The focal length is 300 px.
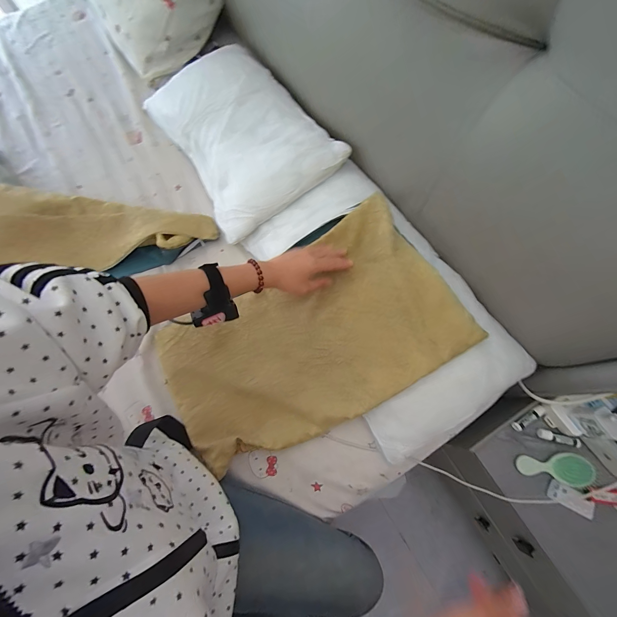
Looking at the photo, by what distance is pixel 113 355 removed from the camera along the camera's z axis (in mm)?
288

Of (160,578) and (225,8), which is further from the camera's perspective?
(225,8)

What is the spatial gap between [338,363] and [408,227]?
29.4cm

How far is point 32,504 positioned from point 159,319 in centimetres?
23.3

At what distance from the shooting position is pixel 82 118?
83.6 cm

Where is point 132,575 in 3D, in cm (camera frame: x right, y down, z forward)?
(-12.6, 19.2, 21.6)

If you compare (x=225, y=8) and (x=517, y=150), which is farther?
(x=225, y=8)

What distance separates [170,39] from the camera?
75.8 centimetres

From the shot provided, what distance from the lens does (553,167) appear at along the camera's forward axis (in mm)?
396

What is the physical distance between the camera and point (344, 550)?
455mm

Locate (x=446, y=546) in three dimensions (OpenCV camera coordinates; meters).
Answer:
(0.390, 0.673, 0.848)

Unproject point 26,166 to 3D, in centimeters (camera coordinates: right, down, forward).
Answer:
(-69.7, -35.1, 74.2)

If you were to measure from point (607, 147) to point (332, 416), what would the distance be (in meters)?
0.520

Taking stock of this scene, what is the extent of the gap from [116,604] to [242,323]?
44.7 cm

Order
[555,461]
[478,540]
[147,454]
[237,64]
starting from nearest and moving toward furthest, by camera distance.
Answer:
[147,454] → [555,461] → [237,64] → [478,540]

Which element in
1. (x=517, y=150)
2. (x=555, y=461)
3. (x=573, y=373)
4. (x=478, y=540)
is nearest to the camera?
(x=517, y=150)

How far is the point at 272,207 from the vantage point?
0.611m

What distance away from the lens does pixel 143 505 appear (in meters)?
0.250

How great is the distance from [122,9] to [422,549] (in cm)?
165.4

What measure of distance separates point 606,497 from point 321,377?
0.534 metres

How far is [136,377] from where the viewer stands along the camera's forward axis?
580mm

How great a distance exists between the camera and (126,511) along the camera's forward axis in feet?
0.762
